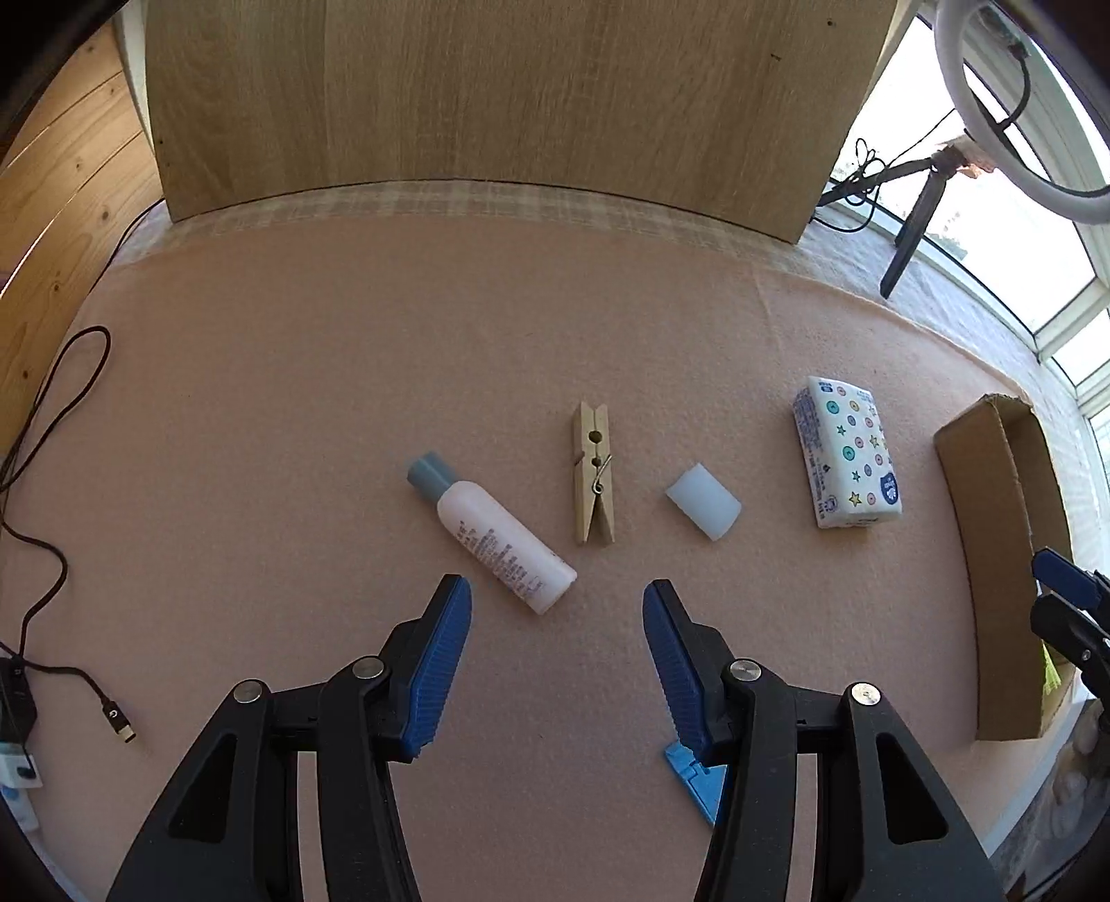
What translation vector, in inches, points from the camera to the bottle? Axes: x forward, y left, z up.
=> (5.6, 0.9, -0.8)
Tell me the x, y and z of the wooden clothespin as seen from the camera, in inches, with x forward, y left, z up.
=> (6.8, -0.5, 0.8)
